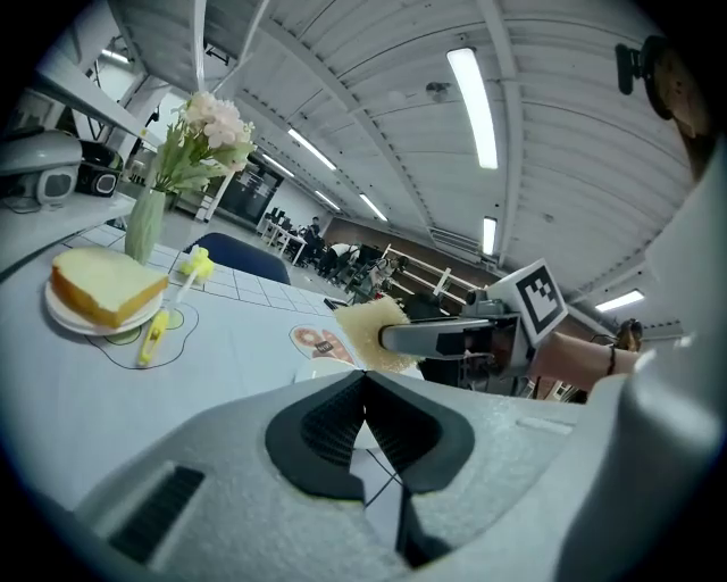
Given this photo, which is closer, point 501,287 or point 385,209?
point 501,287

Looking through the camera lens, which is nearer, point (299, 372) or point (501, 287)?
point (501, 287)

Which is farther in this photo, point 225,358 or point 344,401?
point 225,358

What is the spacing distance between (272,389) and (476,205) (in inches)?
138.96

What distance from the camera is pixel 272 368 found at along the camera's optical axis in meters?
0.194

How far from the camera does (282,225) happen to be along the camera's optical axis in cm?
430.6

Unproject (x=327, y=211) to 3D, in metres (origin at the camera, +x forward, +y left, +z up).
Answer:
(4.929, 1.099, 2.313)

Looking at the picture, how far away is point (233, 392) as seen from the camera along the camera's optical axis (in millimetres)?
131

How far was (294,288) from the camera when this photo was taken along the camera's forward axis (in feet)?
1.756

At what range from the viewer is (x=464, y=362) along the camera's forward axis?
0.163m

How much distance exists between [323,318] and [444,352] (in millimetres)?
351

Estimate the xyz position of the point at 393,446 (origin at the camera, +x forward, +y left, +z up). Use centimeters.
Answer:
(7.4, -1.7, -8.8)

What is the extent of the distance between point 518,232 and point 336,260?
13.126 feet

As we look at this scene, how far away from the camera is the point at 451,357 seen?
13.3cm

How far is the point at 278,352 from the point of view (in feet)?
0.752

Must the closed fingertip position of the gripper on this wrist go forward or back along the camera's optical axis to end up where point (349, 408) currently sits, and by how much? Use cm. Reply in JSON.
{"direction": "back", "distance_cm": 2.6}

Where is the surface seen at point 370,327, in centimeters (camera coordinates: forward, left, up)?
(17.1, -0.7, -4.1)

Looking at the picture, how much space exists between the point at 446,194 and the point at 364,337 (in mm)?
3535

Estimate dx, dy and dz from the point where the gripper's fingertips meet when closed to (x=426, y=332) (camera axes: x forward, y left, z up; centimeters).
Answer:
(3.6, -4.8, 1.3)

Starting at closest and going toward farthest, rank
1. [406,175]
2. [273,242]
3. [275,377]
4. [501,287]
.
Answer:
[501,287]
[275,377]
[406,175]
[273,242]

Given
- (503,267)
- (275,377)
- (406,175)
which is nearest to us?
(275,377)

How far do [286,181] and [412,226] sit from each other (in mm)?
3928

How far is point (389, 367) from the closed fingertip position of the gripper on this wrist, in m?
0.063

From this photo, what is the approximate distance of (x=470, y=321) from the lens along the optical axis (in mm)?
142

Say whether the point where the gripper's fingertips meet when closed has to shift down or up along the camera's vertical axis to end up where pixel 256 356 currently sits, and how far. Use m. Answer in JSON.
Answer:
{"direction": "down", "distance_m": 0.038}

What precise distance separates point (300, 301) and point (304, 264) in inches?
174.42

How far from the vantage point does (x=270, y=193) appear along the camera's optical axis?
14.221 feet
